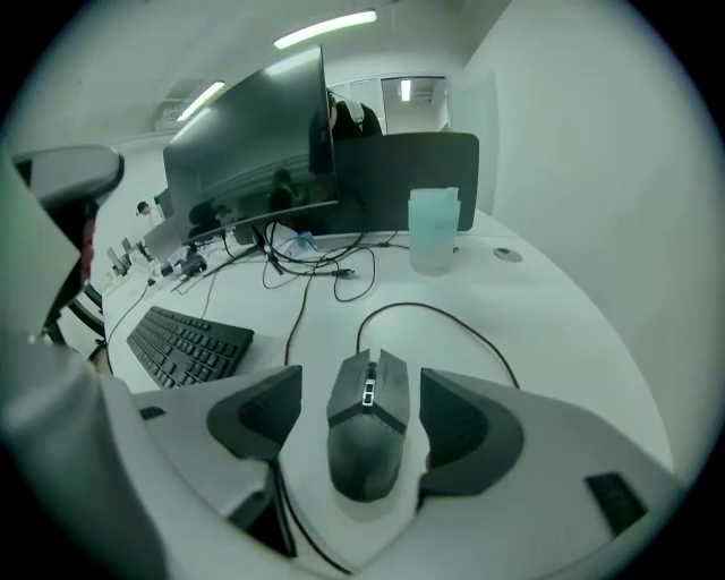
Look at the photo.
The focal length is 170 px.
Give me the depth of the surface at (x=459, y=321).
19.8cm
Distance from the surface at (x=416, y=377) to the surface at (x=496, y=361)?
9.2cm
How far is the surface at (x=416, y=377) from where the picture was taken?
15.4cm
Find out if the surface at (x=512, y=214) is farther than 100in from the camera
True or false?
False
